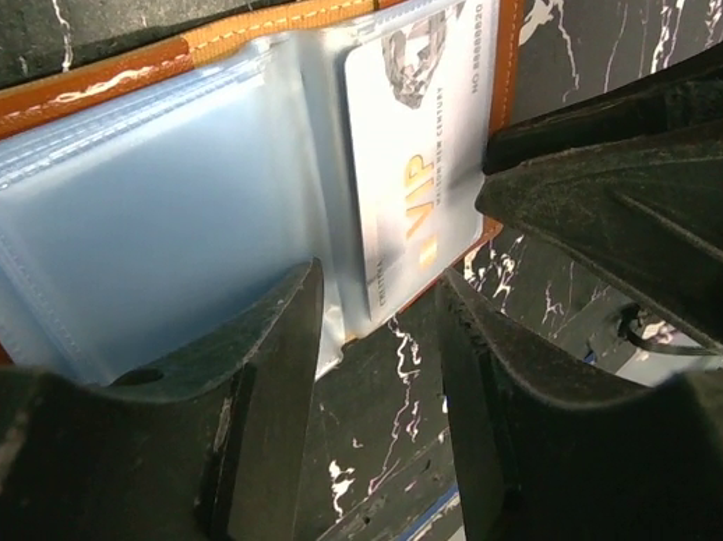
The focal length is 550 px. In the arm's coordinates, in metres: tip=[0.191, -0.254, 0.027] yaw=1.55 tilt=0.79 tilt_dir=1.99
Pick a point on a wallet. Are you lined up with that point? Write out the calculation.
Wallet: at (133, 193)
Spot straight below the gripper: (364, 271)
Error right in the picture ≈ -0.053 m
Error up in the picture ≈ 0.045 m
Picture right, in the arm's axes = (cos(yaw), sin(yaw)) = (cos(1.55), sin(1.55)) = (0.021, 1.000)
Picture up, in the arm's axes = (-sin(yaw), cos(yaw)) = (-1.000, 0.021)
Move = error right × picture right + error up × picture up = -0.053 × (0.021, 1.000) + 0.045 × (-1.000, 0.021) = (-0.046, -0.052) m
Target = tip + move = (0.191, -0.254) + (-0.046, -0.052) = (0.145, -0.306) m
Length of the move = √((-0.046)² + (-0.052)²) = 0.069 m
Lined up (within 0.02 m)? 0.069 ≥ 0.02, so no
